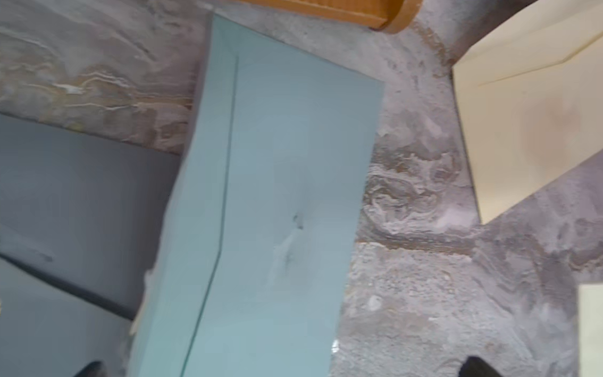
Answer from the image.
Pixel <253, 285> appears at a camera distance of 20 centimeters.
In this image, the depth of pixel <344, 168> is roughly 22 centimeters.
The camera sees pixel <484, 179> at a depth of 27 centimeters.
The camera depth at pixel <314, 43> is 20 centimeters.
Pixel <455, 257> has a depth from the camera of 27 centimeters.
The distance from the camera to pixel <451, 212> is 26 centimeters.
Along the camera's viewing axis, pixel <524, 237> is 29 centimeters out.
